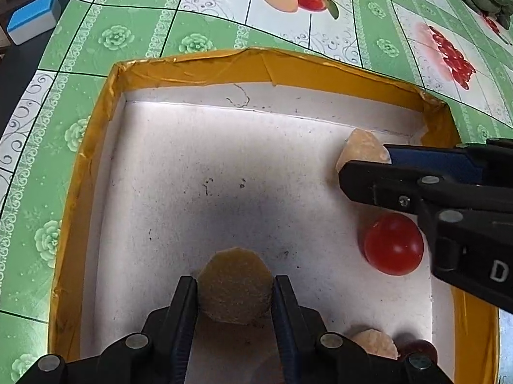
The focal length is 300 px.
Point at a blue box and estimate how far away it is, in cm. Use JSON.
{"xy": [35, 19], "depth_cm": 15.3}
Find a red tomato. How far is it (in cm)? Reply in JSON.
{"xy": [393, 243], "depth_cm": 12.2}
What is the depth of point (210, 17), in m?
0.17
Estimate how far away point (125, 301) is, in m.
0.12
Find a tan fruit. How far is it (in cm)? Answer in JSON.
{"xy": [373, 343], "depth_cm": 11.7}
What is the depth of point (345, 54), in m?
0.19
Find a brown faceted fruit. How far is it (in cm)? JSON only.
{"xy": [234, 290], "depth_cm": 11.1}
